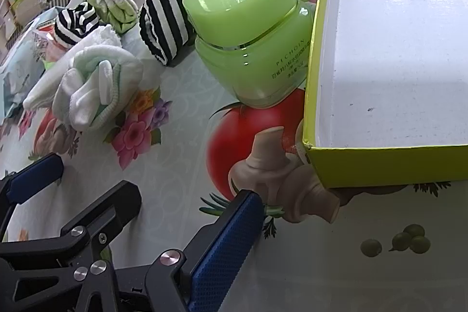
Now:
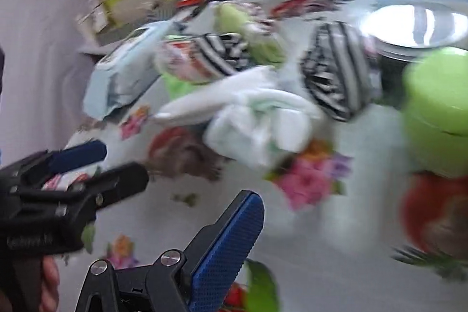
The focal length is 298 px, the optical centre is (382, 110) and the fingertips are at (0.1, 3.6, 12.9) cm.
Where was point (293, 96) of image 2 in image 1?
[114, 48]
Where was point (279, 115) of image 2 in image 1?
[99, 69]
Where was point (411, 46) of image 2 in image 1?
out of view
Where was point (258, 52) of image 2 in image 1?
[110, 17]
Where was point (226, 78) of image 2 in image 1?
[72, 47]
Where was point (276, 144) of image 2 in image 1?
[100, 100]
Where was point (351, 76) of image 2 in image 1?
[164, 14]
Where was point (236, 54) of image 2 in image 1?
[82, 22]
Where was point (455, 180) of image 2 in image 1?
[267, 109]
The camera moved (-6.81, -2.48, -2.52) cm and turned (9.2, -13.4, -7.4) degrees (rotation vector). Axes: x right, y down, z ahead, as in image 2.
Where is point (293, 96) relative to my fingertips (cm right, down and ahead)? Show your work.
Same point in image 1: (114, 48)
Lens distortion: too large to triangulate
Depth ≈ 18.0 cm
Right of the camera ≈ -5.6 cm
Down from the camera ≈ -0.8 cm
Offset = (right, down, depth) - fingertips = (-5.6, -0.8, 18.0) - (0.1, 3.6, 12.9) = (-5.7, -4.4, 5.1) cm
Between the fingers? no
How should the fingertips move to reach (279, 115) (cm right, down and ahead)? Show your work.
Same point in image 1: (99, 69)
Lens distortion: too large to triangulate
Depth ≈ 17.5 cm
Right of the camera ≈ -6.3 cm
Down from the camera ≈ 0.3 cm
Offset = (right, down, depth) - fingertips = (-6.3, 0.3, 17.5) - (0.1, 3.6, 12.9) = (-6.4, -3.3, 4.6) cm
Between the fingers? no
